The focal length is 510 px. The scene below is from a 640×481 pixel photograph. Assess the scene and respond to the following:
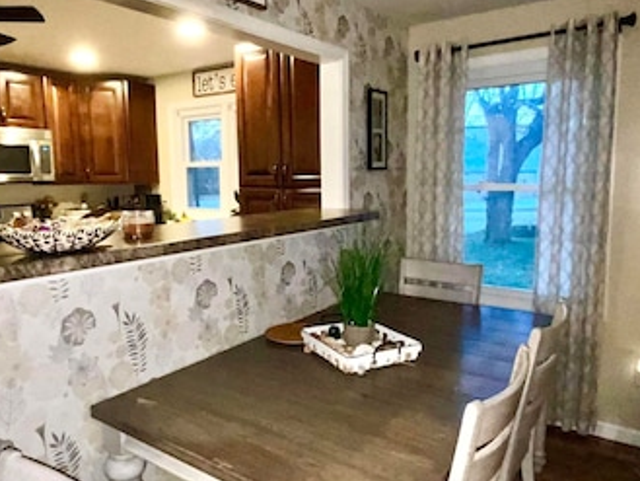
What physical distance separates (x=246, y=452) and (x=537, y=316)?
151 centimetres

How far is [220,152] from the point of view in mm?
4430

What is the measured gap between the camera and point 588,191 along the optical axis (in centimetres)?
265

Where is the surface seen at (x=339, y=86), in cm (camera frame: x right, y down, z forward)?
(9, -78, 257)

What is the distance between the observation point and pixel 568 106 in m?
2.64

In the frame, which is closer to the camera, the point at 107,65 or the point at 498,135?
the point at 498,135

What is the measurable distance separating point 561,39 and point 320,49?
4.12 feet

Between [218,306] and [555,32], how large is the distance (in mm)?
2207

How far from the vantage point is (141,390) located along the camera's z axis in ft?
4.94

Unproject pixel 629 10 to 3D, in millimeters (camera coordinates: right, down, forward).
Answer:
(1489, -1118, 2547)

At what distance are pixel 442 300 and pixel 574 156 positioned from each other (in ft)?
3.29

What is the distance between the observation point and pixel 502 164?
3.02m

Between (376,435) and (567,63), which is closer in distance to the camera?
(376,435)

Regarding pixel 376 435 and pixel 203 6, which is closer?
pixel 376 435

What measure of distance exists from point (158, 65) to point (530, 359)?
146 inches

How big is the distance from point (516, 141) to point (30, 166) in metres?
3.48

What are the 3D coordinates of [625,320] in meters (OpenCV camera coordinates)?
(1.55, 0.40, 2.71)

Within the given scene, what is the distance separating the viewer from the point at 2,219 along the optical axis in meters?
3.92

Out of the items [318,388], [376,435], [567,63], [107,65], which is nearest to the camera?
[376,435]

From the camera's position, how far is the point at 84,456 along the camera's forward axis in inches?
56.3

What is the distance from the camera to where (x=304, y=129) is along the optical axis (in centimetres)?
287

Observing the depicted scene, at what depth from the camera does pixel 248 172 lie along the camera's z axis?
3.18 m

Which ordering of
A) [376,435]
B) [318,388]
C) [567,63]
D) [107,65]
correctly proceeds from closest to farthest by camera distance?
[376,435] < [318,388] < [567,63] < [107,65]
